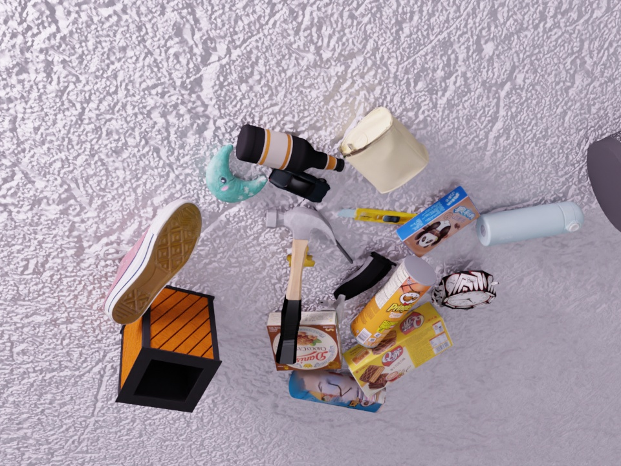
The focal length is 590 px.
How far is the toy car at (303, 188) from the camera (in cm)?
103.6
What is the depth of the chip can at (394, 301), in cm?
121.1
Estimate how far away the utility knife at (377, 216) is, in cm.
113.7
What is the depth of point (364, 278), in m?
1.161
